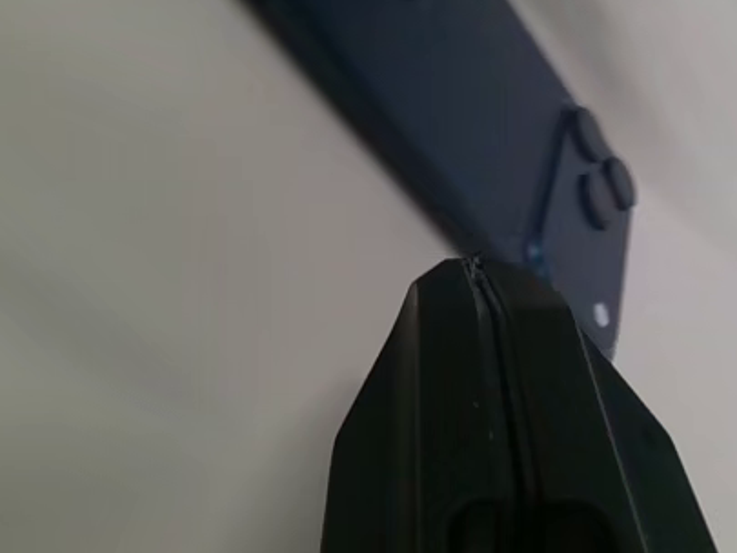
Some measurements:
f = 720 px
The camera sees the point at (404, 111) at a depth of 5.4 in.
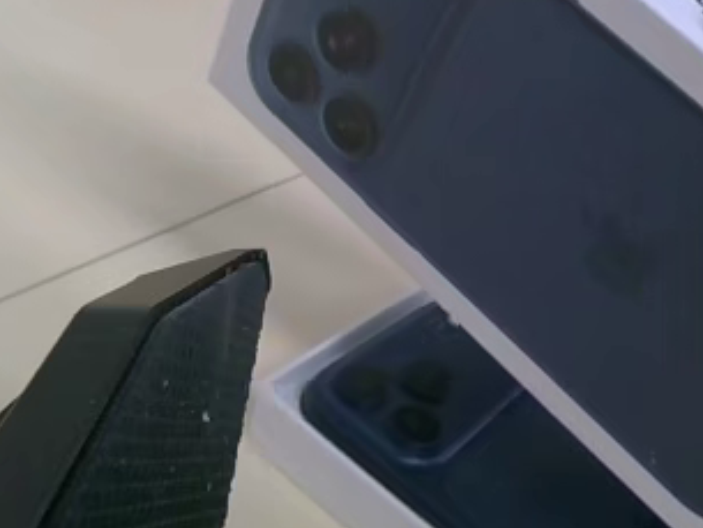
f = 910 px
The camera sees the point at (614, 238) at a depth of 6.8 in.
